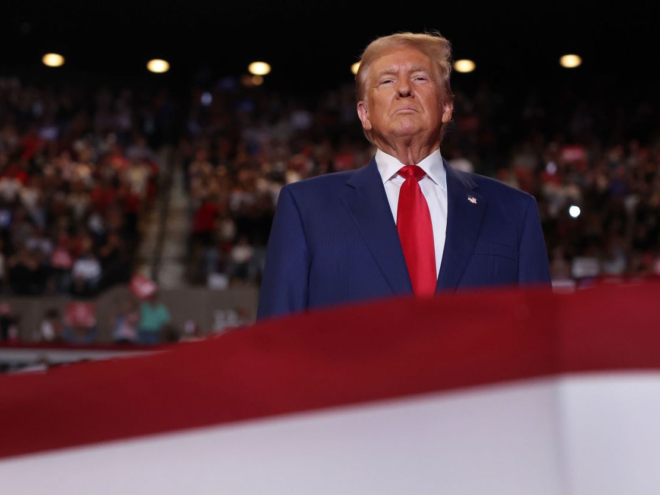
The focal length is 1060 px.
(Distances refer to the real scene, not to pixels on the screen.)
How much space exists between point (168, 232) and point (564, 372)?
1380 cm

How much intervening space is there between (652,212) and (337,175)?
1148cm

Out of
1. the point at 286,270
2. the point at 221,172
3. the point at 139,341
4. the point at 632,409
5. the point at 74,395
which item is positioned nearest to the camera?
the point at 632,409

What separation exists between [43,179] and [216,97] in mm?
5848

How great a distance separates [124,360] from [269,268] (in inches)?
37.4

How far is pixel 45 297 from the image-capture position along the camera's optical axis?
41.8 ft

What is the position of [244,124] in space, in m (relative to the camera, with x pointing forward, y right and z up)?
(18.95, -1.53, 2.20)

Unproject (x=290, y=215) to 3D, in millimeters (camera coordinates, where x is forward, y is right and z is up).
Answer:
(2266, -84, 68)

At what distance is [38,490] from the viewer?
1.35 m

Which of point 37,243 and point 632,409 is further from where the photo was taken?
point 37,243

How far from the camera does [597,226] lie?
13.0 meters

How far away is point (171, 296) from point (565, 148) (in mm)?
6680

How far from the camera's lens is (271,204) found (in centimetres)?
1430

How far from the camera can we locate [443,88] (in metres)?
2.36

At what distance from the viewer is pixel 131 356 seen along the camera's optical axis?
1339mm

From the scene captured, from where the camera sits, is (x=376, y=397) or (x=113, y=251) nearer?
(x=376, y=397)

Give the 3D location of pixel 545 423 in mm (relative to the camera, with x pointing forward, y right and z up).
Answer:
(1104, 223, -182)

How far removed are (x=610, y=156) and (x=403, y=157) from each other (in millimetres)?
13576

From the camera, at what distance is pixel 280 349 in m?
1.19

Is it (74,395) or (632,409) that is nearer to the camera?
(632,409)

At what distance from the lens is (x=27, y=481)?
1361 mm

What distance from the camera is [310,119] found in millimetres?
19325

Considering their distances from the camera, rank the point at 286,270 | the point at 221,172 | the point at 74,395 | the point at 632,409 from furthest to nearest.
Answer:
1. the point at 221,172
2. the point at 286,270
3. the point at 74,395
4. the point at 632,409
